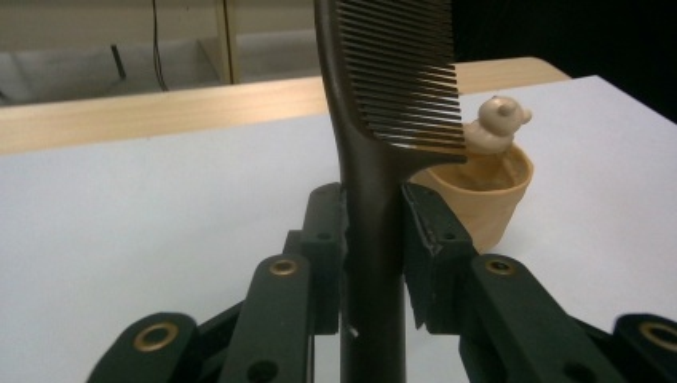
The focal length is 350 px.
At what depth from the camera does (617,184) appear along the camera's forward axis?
0.338 m

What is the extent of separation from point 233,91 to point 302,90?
0.254 feet

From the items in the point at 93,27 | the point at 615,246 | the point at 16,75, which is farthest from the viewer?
the point at 16,75

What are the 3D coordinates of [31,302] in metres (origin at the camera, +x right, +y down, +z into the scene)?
(-0.168, 0.061, 0.188)

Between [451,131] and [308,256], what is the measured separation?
56mm

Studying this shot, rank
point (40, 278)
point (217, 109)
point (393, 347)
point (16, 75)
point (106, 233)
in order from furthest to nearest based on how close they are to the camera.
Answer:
1. point (16, 75)
2. point (217, 109)
3. point (106, 233)
4. point (40, 278)
5. point (393, 347)

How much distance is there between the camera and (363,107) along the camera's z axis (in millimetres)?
90

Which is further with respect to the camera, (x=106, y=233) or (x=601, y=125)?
(x=601, y=125)

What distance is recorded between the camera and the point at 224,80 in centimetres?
145.7

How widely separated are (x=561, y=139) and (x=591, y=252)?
6.11 inches

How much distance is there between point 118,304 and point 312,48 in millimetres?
1832

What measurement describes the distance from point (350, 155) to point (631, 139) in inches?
18.24

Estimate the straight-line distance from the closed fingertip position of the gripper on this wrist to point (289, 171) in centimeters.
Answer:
18.1

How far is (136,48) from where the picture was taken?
1.574m

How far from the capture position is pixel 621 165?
36.1 cm

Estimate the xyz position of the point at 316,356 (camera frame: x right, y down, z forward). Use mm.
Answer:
(-11, 92, 192)

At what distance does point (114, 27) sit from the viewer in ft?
3.595

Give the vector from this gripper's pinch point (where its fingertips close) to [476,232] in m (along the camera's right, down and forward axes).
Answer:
(0.076, 0.019, 0.102)

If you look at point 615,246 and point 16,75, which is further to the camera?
point 16,75

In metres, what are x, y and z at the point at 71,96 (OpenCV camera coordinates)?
(-1.018, -0.361, 1.310)

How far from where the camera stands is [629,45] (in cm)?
86.7

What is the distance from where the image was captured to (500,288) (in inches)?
2.49

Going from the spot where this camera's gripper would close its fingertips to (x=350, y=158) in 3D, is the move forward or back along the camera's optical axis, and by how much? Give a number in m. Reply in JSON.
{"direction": "back", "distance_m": 0.025}

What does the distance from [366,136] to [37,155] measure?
0.287 metres

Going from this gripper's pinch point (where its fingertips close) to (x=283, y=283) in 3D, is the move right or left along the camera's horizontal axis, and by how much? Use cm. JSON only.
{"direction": "left", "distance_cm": 2.1}

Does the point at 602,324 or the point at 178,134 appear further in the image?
the point at 178,134

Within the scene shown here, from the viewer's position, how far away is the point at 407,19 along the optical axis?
0.101 m
